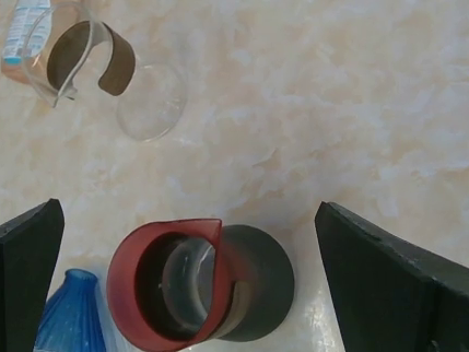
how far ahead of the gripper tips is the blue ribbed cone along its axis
About 2.5 centimetres along the axis.
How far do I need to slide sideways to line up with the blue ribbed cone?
Something like 10.5 centimetres left.
